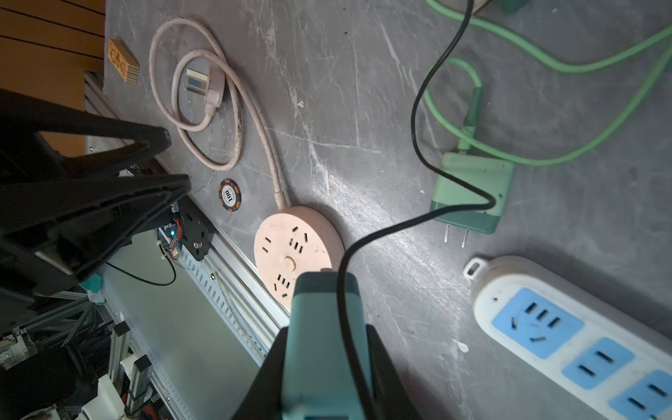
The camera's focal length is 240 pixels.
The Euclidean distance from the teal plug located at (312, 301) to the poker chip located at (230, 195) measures twenty-six centimetres.
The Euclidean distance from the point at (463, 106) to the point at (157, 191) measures twenty-one centimetres.
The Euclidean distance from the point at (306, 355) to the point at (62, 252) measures fourteen centimetres.
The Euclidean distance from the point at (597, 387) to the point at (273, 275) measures twenty-five centimetres.
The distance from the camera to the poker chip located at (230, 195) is thirty-one centimetres.
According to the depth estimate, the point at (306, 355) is seven centimetres from the camera.
